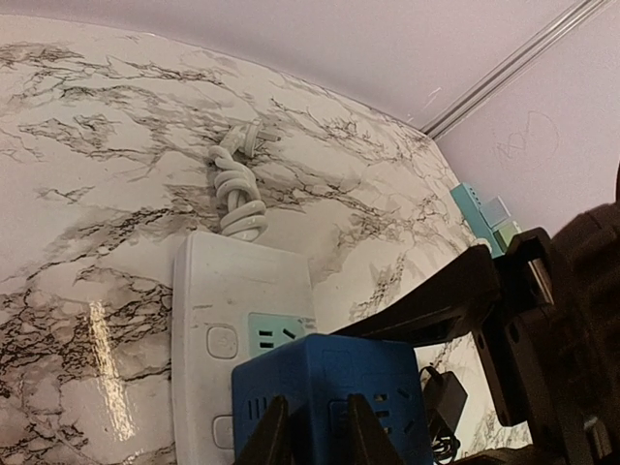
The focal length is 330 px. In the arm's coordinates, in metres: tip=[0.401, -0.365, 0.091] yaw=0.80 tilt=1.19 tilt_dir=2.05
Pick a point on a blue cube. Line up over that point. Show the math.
Blue cube: pixel (315, 370)
Spot straight below the gripper: (319, 409)
Gap right in the image ≈ -0.004 m
Gap up in the image ≈ 0.011 m
Image right, in the arm's axes = (cos(yaw), sin(yaw)) = (cos(0.80), sin(0.80)) = (0.697, 0.717)
Image up, in the arm's axes = (-sin(yaw), cos(yaw)) = (-0.717, 0.697)
Move = gap right · image right + gap up · image up = -0.004 · (0.697, 0.717) + 0.011 · (-0.717, 0.697) = (-0.011, 0.005) m
Target = tip + move = (0.401, -0.365) + (-0.011, 0.005) = (0.390, -0.360) m
Length of the move = √((-0.011)² + 0.005²) = 0.012 m
Lined up already (within 0.02 m)? 0.012 < 0.02, so yes
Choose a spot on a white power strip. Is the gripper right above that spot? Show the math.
White power strip: pixel (229, 280)
Spot straight below the gripper: (319, 409)
Gap right in the image ≈ -0.014 m
Gap up in the image ≈ 0.069 m
Image right, in the arm's axes = (cos(yaw), sin(yaw)) = (cos(0.80), sin(0.80)) = (0.697, 0.717)
Image up, in the arm's axes = (-sin(yaw), cos(yaw)) = (-0.717, 0.697)
Move = gap right · image right + gap up · image up = -0.014 · (0.697, 0.717) + 0.069 · (-0.717, 0.697) = (-0.059, 0.038) m
Target = tip + move = (0.401, -0.365) + (-0.059, 0.038) = (0.342, -0.327) m
Length of the move = √((-0.059)² + 0.038²) = 0.070 m
Lined up (within 0.02 m)? 0.070 ≥ 0.02, so no
